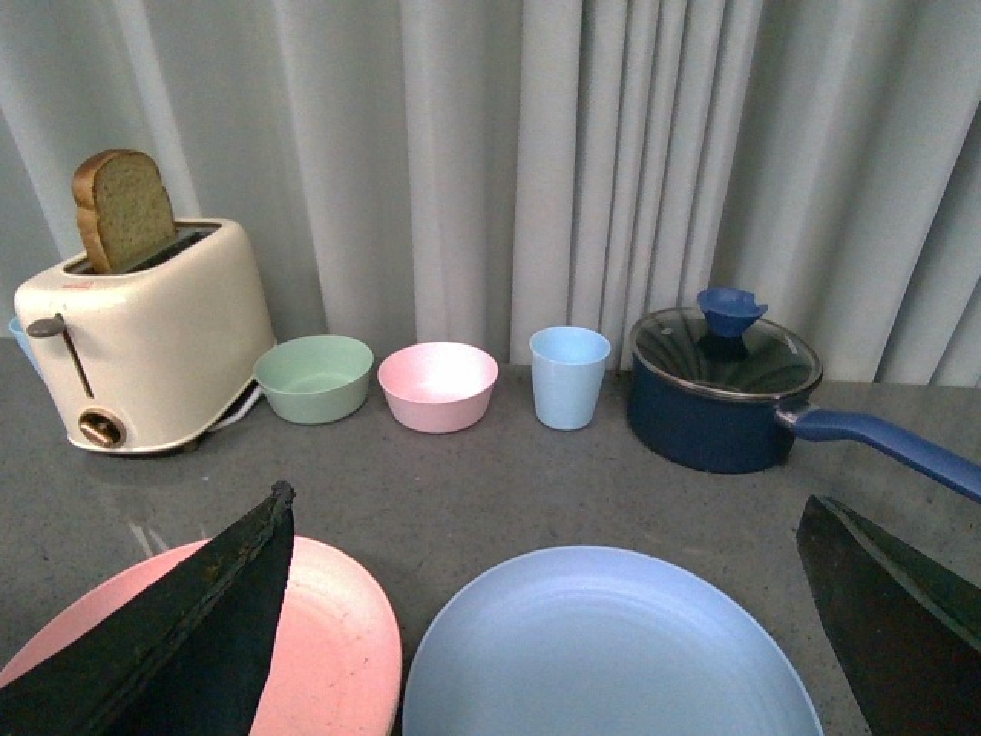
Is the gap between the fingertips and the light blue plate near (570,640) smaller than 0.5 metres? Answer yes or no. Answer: yes
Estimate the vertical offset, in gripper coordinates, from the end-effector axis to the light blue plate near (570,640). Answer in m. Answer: 0.269 metres down
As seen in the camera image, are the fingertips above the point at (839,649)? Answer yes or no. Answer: yes
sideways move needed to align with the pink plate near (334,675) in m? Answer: 0.102 metres left
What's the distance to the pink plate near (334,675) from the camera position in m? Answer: 0.362 metres
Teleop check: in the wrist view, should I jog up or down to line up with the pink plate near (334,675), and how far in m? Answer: 0.267 metres down
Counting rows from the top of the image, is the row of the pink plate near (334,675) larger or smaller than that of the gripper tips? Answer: larger
